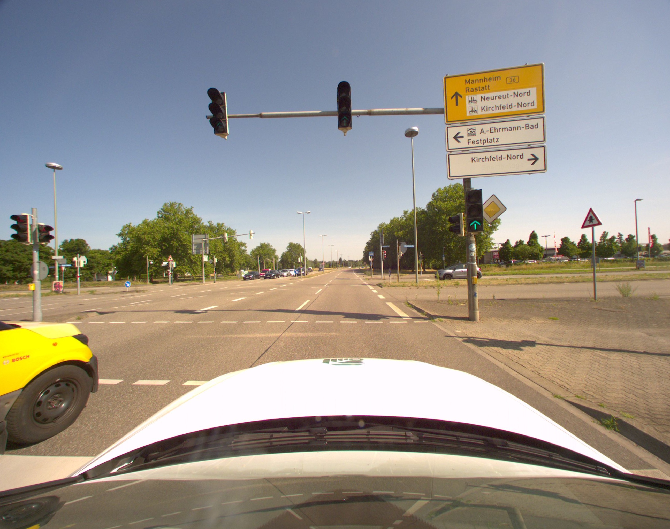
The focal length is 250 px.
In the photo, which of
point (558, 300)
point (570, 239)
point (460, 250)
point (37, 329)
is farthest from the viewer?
point (570, 239)

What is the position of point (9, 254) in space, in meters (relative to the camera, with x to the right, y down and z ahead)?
(-66.36, -1.64, 50.31)

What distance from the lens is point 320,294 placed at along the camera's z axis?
47.2 ft

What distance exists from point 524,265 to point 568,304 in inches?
1698

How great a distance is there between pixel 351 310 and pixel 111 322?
7.38m

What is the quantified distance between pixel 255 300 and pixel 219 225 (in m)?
61.1

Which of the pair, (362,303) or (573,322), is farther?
(362,303)

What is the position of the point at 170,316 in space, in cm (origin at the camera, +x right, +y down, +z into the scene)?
(-566, 175, 839)

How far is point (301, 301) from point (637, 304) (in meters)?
12.3

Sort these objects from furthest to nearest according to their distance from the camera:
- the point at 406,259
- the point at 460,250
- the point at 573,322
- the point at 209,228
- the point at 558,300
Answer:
the point at 406,259
the point at 209,228
the point at 460,250
the point at 558,300
the point at 573,322

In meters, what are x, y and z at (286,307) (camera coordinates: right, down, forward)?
(-2.09, 1.72, 9.77)

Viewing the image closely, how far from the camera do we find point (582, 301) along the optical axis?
30.8ft

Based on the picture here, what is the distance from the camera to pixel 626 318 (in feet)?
21.7

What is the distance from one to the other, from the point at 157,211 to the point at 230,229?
1855 cm

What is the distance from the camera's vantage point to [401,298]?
12.0 m

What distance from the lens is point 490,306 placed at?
29.4 feet

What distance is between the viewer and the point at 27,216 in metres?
7.53

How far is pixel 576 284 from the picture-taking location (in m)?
16.0

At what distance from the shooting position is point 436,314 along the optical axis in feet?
24.6

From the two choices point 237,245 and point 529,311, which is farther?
point 237,245

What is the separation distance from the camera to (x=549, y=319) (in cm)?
671

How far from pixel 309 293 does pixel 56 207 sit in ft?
90.5

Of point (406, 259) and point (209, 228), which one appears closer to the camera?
point (209, 228)
